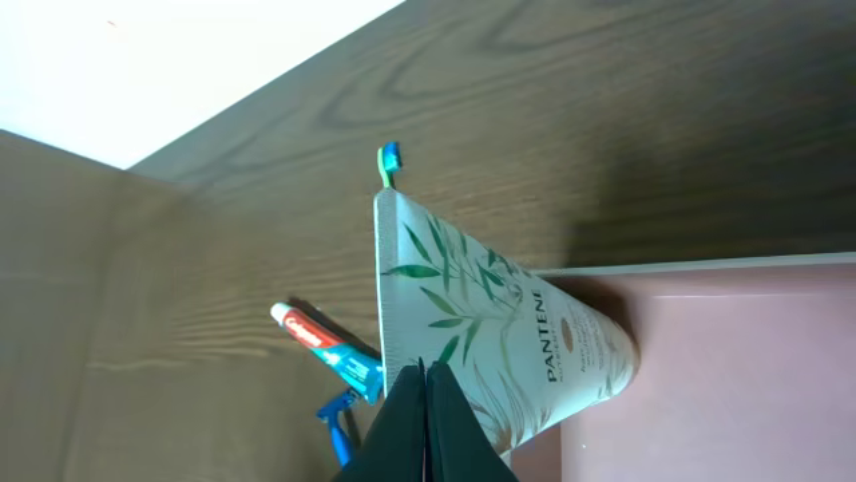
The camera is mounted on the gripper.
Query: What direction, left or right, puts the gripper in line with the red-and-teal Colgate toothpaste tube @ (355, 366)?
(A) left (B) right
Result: A
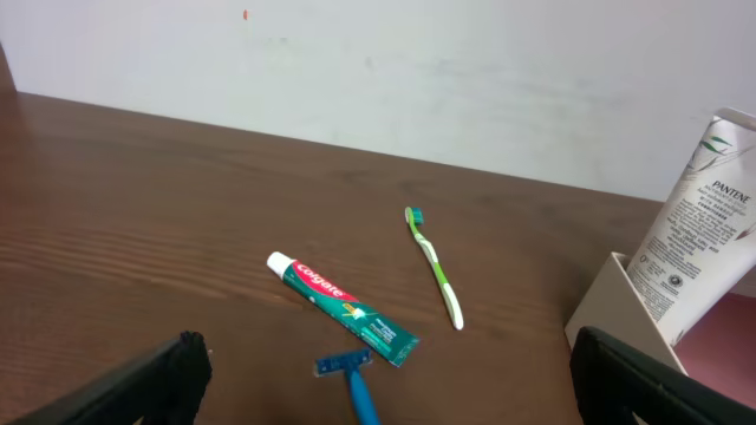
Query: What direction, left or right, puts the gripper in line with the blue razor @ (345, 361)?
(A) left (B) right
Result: A
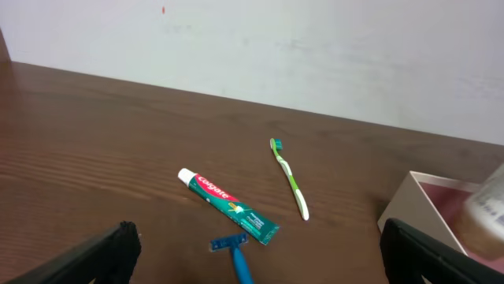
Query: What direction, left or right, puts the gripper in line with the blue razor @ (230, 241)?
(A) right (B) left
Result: B
